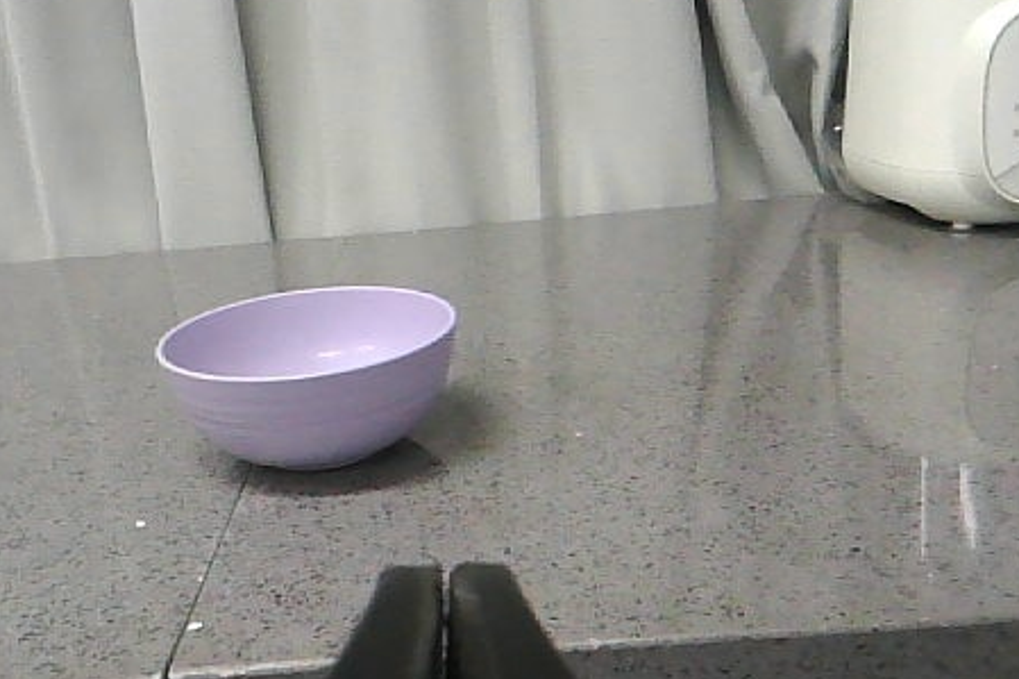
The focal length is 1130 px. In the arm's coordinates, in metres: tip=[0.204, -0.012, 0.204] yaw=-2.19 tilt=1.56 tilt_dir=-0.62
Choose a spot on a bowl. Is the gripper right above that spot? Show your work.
Bowl: pixel (309, 378)
Where the gripper would land: below the image
Offset right in the image ≈ -0.055 m
Offset up in the image ≈ 0.311 m
Image right, in the arm's axes = (cos(yaw), sin(yaw)) = (cos(-2.19), sin(-2.19)) = (-0.580, -0.814)
Image up, in the arm's axes = (-sin(yaw), cos(yaw)) = (0.814, -0.580)
Move = offset right * image right + offset up * image up = -0.055 * (-0.580, -0.814) + 0.311 * (0.814, -0.580) = (0.285, -0.136) m
Target = tip + move = (0.204, -0.012) + (0.285, -0.136) = (0.489, -0.148) m
Length of the move = sqrt(0.285^2 + (-0.136)^2) = 0.316 m
Lined up (within 0.02 m)? 0.316 >= 0.02, so no
